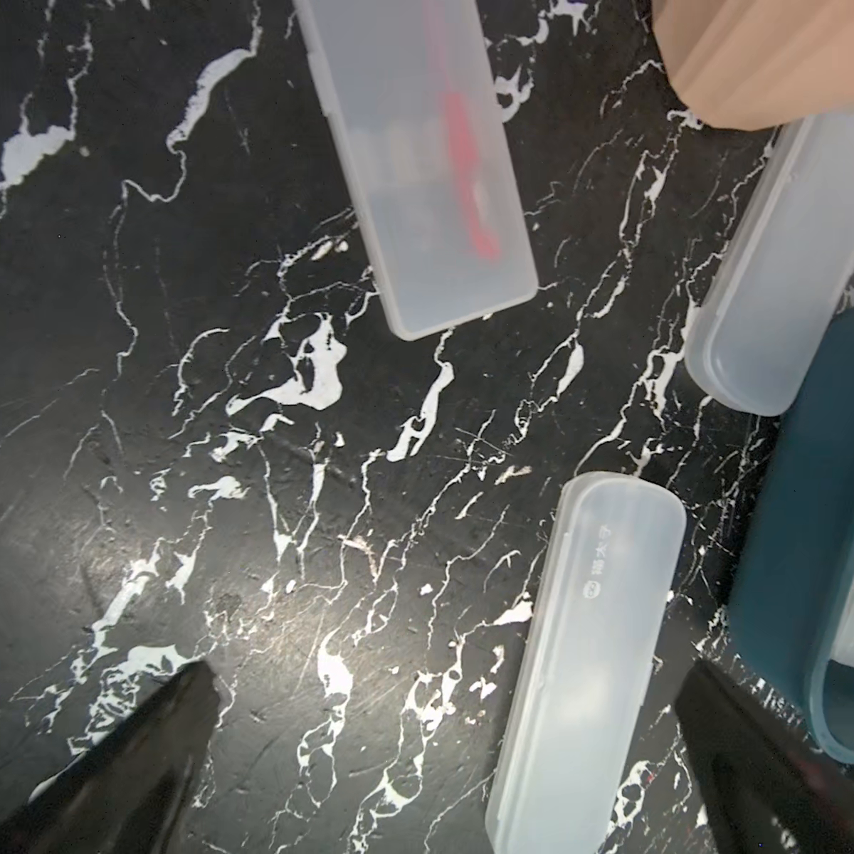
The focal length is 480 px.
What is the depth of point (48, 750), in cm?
20.1
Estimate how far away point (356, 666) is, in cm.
23.7
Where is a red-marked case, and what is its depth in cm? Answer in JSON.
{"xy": [420, 171], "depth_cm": 19.3}
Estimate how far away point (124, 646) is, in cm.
20.4
